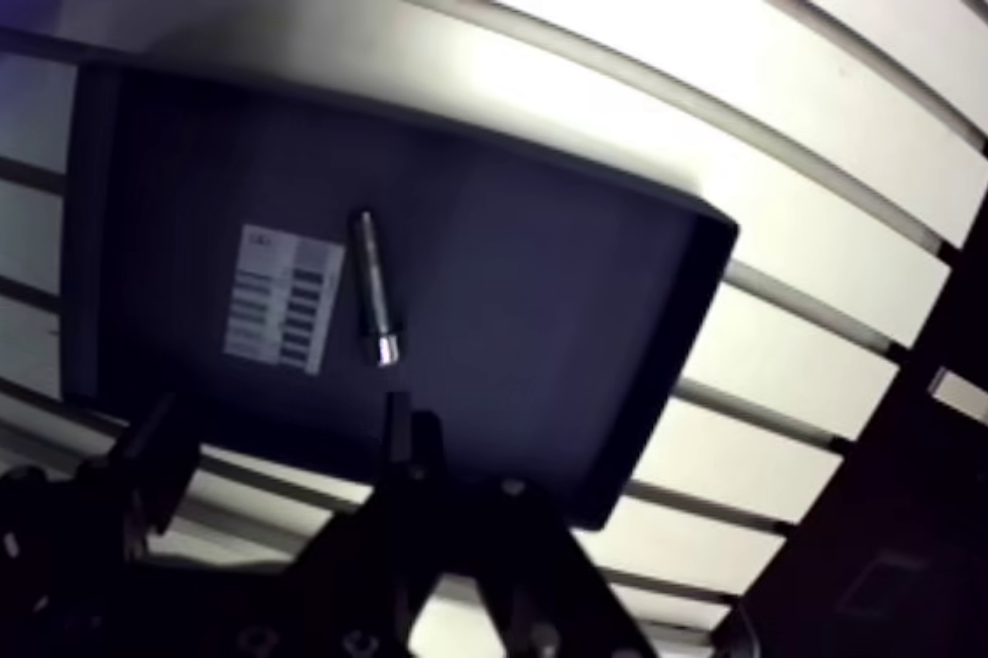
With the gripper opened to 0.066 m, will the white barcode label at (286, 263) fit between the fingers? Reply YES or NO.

YES

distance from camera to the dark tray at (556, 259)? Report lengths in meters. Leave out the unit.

0.221

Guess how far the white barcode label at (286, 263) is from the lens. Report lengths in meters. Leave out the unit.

0.225

